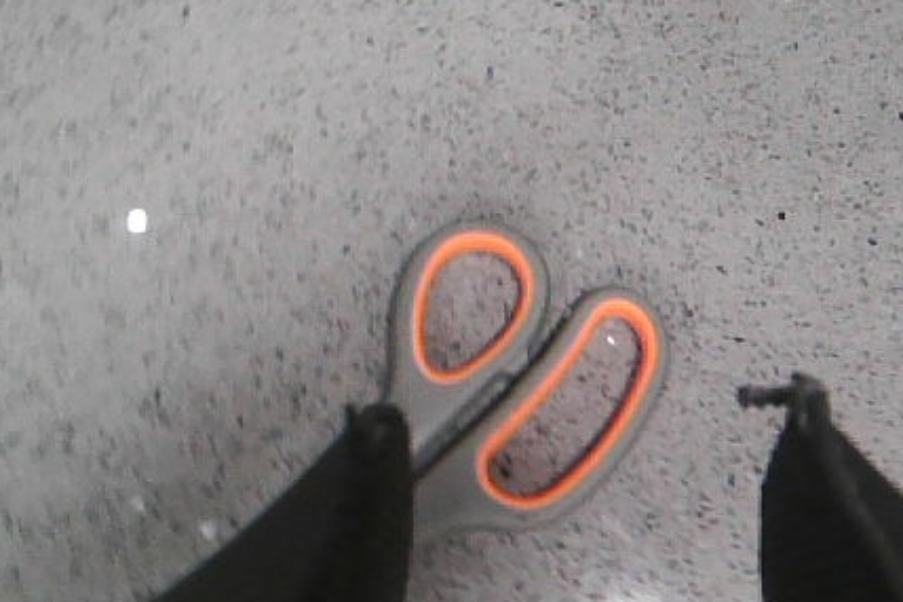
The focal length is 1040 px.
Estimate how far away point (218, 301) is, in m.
0.28
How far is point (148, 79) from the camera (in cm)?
29.9
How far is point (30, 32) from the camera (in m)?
0.30
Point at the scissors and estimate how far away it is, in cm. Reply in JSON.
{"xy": [463, 408], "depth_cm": 27.2}
